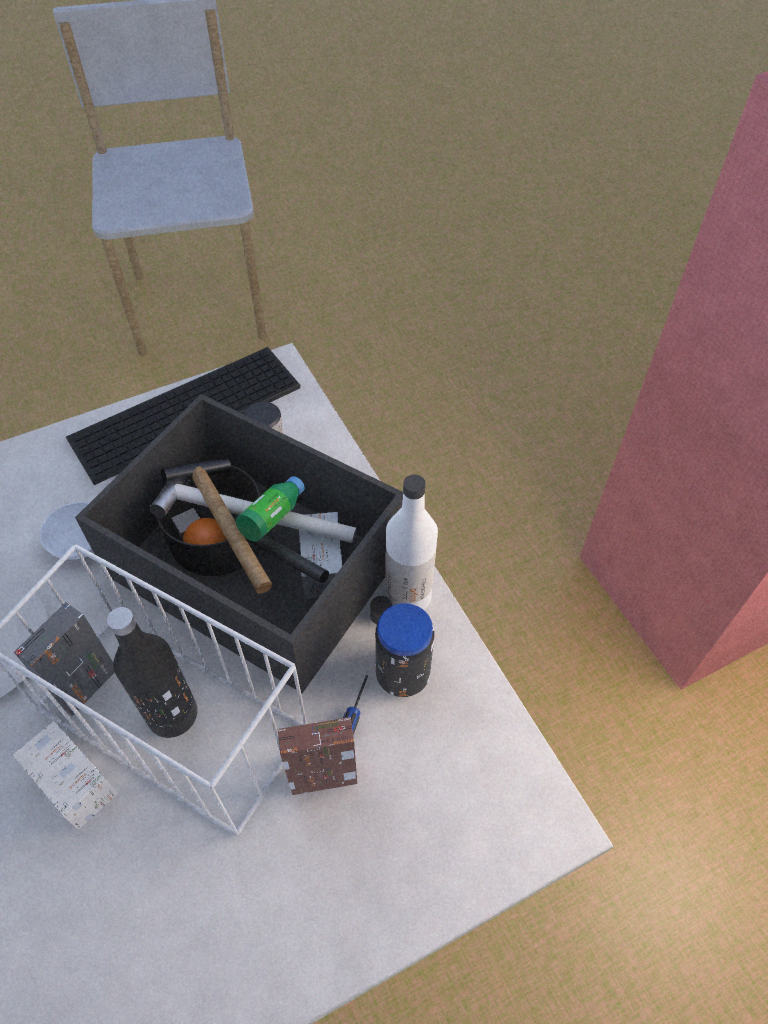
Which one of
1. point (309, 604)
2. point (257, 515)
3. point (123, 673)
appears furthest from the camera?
point (309, 604)

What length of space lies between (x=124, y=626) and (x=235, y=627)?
23.7 centimetres

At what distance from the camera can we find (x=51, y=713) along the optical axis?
3.867 feet

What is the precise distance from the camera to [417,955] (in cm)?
103.9

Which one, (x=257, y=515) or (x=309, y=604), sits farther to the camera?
(x=309, y=604)

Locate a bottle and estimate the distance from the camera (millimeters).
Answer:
[411,548], 1168 millimeters

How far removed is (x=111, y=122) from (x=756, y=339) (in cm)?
301.3

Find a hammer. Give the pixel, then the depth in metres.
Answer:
[220, 513], 1.267 metres

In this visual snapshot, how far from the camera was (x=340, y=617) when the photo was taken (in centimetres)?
124.5

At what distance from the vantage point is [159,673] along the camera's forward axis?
1.056 meters

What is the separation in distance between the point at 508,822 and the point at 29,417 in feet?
6.298

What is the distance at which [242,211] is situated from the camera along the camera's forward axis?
7.399 ft

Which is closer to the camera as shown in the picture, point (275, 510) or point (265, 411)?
point (275, 510)

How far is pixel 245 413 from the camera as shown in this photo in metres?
1.415

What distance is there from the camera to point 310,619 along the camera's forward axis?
44.40 inches

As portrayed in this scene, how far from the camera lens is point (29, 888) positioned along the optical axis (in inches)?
42.65

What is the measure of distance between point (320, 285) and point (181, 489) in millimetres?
1647

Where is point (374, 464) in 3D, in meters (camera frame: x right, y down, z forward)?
(-0.027, -0.135, 2.324)

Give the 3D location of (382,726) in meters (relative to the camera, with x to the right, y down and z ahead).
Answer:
(-0.002, 0.320, 1.214)
